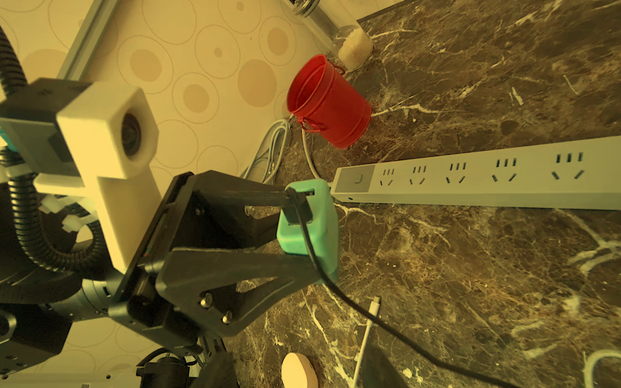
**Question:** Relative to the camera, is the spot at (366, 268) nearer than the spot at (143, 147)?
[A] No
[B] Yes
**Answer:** A

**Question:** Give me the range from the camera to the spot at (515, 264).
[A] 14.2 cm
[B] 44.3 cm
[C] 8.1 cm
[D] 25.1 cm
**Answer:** D

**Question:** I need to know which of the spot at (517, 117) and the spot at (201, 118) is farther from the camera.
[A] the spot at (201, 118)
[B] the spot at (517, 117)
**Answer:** A

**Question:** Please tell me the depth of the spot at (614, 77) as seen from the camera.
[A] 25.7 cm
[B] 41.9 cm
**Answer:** A

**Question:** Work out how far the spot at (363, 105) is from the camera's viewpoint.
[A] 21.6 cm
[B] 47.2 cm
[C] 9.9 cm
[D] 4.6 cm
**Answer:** B

